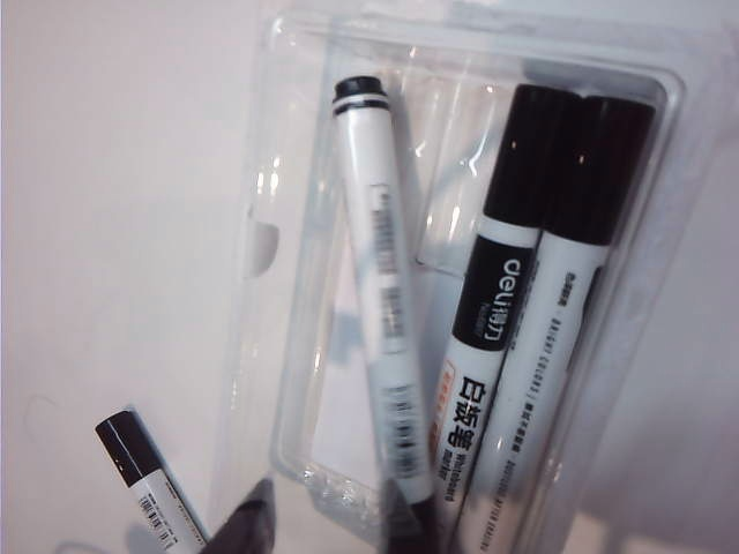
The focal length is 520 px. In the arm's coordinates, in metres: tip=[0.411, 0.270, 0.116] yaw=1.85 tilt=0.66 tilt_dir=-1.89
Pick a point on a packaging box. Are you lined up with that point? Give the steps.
Packaging box: at (290, 151)
Going straight down, the gripper lands at: (446, 390)
Gap right in the image ≈ -0.064 m
Gap up in the image ≈ 0.061 m
Image right, in the arm's axes = (cos(yaw), sin(yaw)) = (cos(1.85), sin(1.85)) = (-0.276, 0.961)
Image up, in the arm's axes = (-sin(yaw), cos(yaw)) = (-0.961, -0.276)
Move = gap right × image right + gap up × image up = -0.064 × (-0.276, 0.961) + 0.061 × (-0.961, -0.276) = (-0.041, -0.078) m
Target = tip + move = (0.411, 0.270) + (-0.041, -0.078) = (0.370, 0.192) m
Length of the move = √((-0.041)² + (-0.078)²) = 0.088 m
Lined up (within 0.02 m)? 0.088 ≥ 0.02, so no
